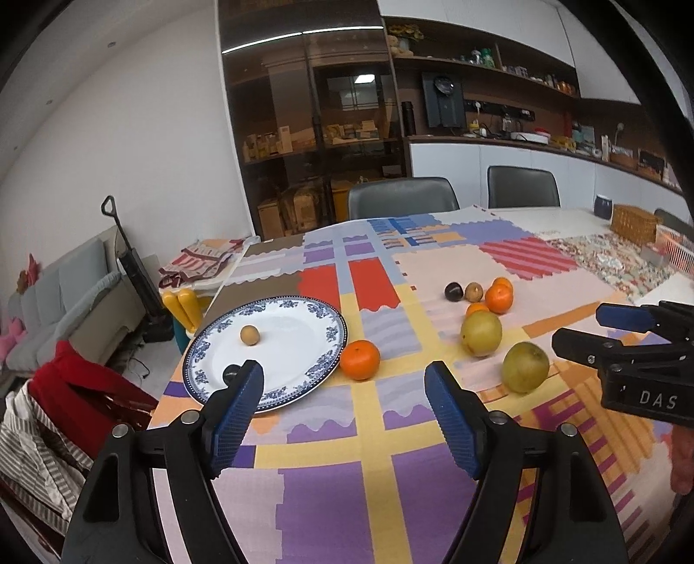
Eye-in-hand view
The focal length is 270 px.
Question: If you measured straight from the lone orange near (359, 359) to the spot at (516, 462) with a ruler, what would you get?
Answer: Roughly 0.204 m

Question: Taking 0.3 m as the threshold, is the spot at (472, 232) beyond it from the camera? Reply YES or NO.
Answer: YES

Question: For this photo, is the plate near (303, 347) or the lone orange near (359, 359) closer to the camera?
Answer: The lone orange

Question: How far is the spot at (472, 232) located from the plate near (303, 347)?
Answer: Roughly 0.497 m

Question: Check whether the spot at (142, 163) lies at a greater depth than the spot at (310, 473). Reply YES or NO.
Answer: YES

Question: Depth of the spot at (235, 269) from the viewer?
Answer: Roughly 0.580 m

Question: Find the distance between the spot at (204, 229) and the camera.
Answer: Roughly 1.569 m

